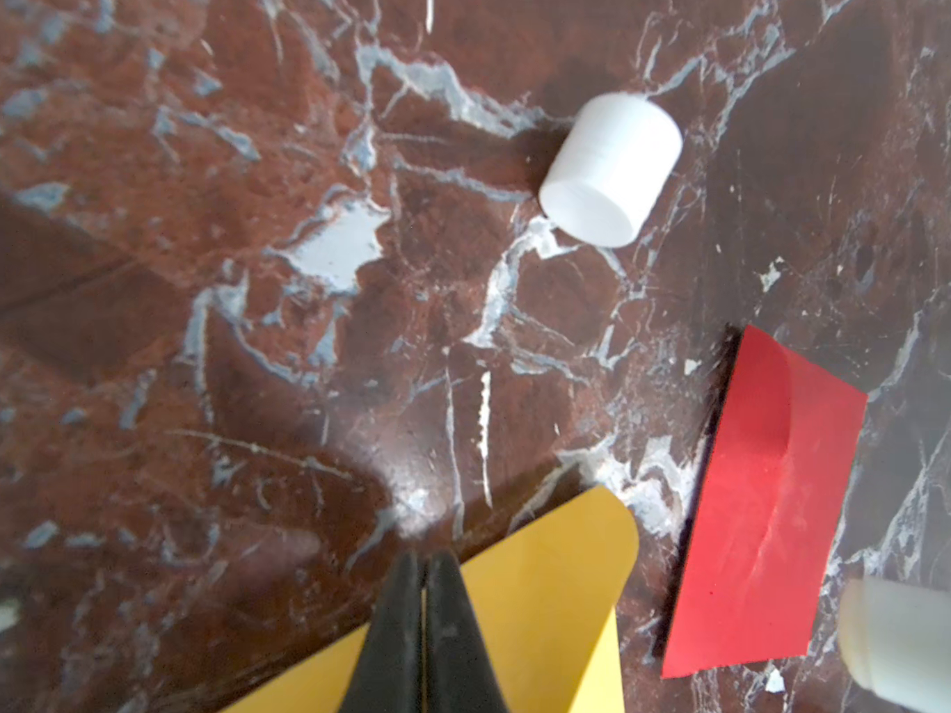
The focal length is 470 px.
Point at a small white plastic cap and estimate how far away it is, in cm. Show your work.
Pixel: (610, 172)
Edges: (563, 143), (660, 193)
Apparent size = √((660 - 563)² + (193 - 143)²) = 109 px
True size ≈ 2.3 cm
Distance = focal length · true size / apparent size = 470 · 2.3 / 109 = 9.9 cm
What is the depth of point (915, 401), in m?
0.242
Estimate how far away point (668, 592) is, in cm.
15.4
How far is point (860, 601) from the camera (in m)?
0.098
